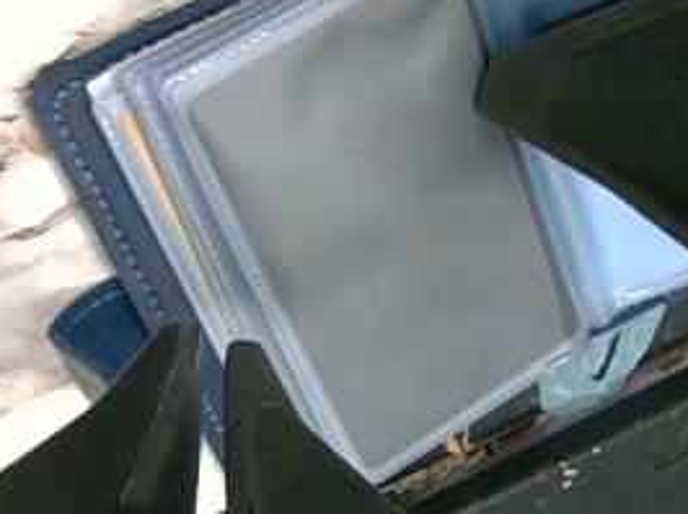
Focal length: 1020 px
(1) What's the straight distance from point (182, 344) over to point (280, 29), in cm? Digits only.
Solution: 6.2
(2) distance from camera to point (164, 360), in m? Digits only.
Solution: 0.131
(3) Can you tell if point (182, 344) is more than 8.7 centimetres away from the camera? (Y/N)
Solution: Y
